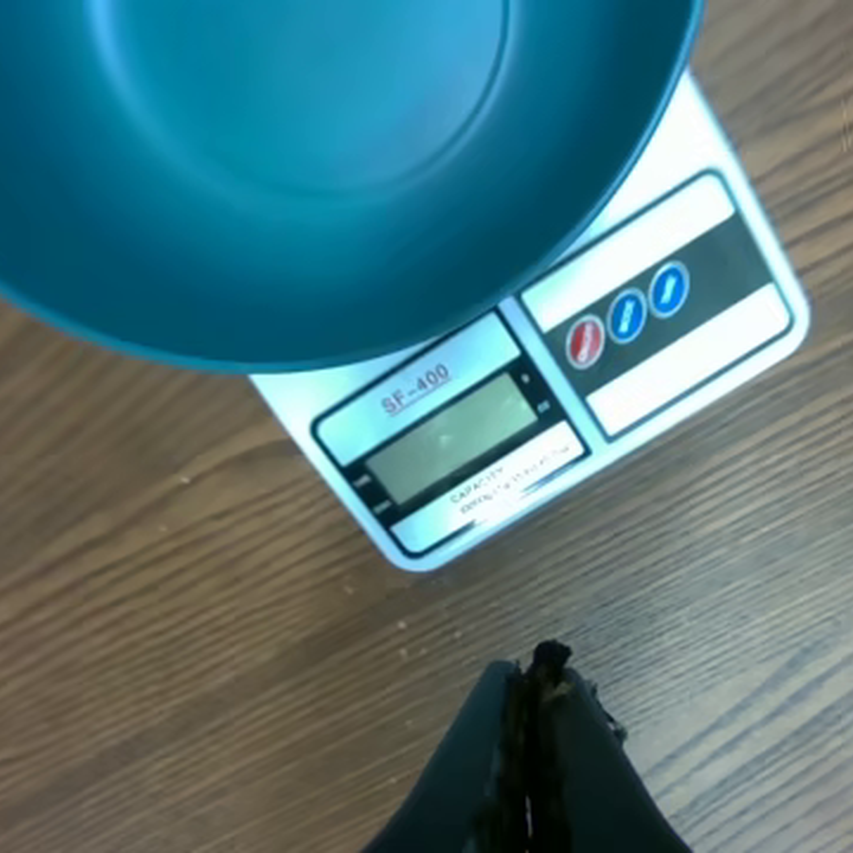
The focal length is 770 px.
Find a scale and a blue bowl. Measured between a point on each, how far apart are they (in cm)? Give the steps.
Scale: at (451, 430), depth ≈ 23.3 cm
Blue bowl: at (257, 181), depth ≈ 19.9 cm
Offset in the image plane ≈ 8.0 cm
Depth offset = 23.3 - 19.9 = 3.4 cm
Distance = √(offset in the image plane² + depth offset²) = √(8.0² + 3.4²) = 8.7 cm
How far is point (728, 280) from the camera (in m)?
0.225
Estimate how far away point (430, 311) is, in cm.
15.0
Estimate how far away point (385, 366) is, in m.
0.225
